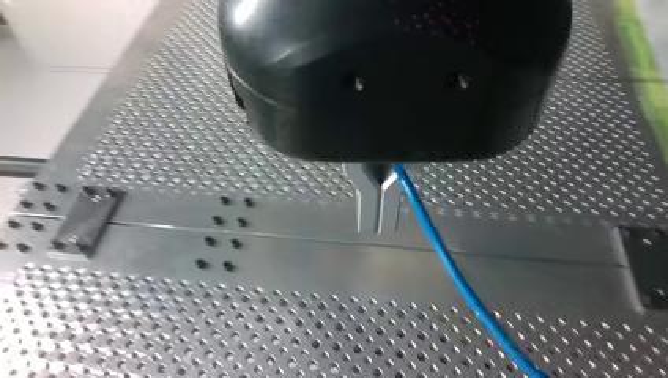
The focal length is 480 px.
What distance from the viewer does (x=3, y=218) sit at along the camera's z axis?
595 millimetres

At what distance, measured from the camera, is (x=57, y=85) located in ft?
6.143

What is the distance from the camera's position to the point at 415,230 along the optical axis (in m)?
0.536

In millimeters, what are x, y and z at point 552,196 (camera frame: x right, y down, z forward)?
(249, -9, 562)

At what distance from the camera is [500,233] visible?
530 mm

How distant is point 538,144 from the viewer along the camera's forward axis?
61.8 centimetres

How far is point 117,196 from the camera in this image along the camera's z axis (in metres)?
0.586

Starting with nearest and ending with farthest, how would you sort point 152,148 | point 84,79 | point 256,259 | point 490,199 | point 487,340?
point 487,340
point 256,259
point 490,199
point 152,148
point 84,79

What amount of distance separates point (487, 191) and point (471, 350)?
0.665ft

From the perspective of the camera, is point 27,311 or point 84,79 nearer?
point 27,311

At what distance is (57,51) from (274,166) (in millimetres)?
1658

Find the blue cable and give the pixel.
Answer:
(448, 263)

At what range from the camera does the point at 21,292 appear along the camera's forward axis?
20.03 inches

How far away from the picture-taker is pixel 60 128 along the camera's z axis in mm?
1720

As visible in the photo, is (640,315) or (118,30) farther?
(118,30)

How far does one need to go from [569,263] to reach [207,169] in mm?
437

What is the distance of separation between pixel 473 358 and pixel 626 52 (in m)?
0.572

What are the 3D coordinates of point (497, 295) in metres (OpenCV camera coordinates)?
(0.158, 0.092, 0.482)
